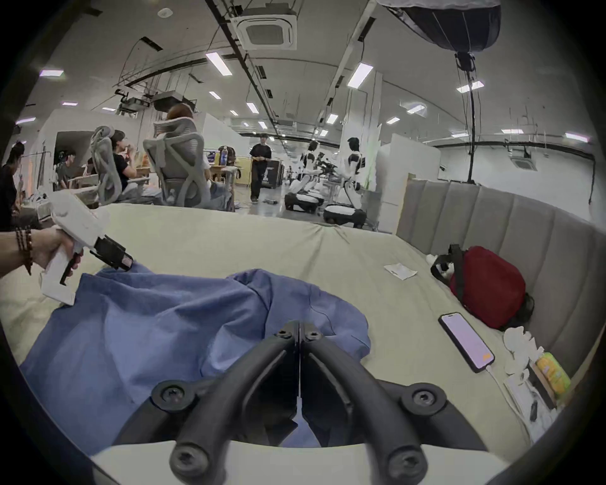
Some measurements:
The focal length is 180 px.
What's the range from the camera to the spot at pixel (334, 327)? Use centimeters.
25.1 cm from the camera.
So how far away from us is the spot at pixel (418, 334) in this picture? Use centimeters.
25.7 cm or so.
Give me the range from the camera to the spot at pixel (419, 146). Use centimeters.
I'd estimate 230.1 cm.
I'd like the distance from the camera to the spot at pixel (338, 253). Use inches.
Estimated at 22.7 in.
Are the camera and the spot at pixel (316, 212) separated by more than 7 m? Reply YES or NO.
NO.
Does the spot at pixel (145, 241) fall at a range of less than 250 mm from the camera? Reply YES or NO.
NO.
